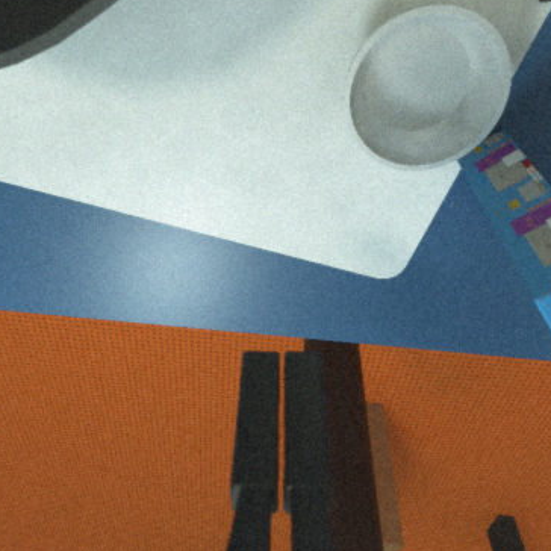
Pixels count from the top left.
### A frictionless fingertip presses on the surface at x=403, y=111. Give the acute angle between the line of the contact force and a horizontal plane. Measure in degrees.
90

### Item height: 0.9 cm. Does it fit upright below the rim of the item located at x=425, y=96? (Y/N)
Y

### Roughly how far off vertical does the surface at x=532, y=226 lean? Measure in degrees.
0

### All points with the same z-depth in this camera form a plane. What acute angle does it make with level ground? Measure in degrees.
38

